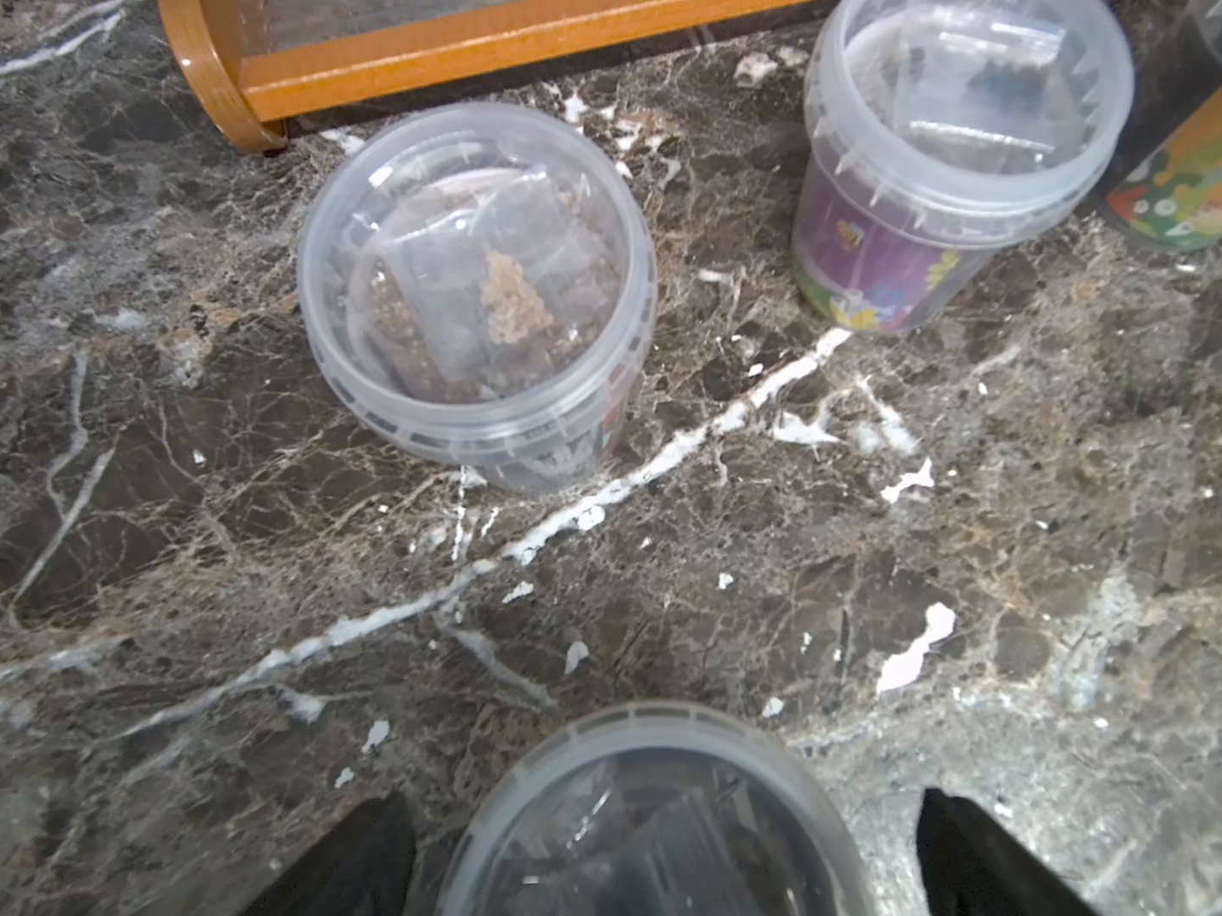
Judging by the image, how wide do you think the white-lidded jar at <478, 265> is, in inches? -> approximately 2.7 in
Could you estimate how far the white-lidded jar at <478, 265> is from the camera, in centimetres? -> approximately 11.6 cm
